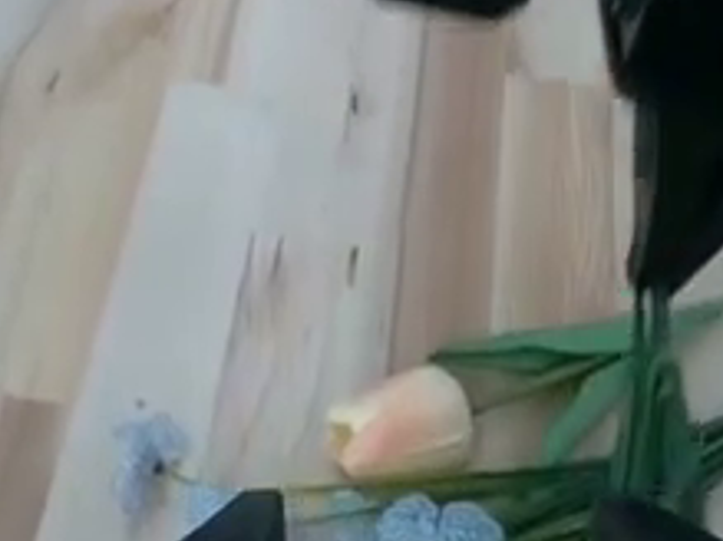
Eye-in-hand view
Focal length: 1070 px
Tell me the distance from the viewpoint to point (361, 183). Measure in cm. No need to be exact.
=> 41 cm or so.
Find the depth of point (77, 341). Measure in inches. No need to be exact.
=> Somewhere near 14 in.
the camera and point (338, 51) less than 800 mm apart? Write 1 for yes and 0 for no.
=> 1
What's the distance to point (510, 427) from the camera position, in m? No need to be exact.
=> Depth: 0.35 m.
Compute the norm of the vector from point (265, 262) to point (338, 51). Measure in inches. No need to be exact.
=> Somewhere around 4 in.
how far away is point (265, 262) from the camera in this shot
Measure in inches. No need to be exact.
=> It's roughly 15 in from the lens.
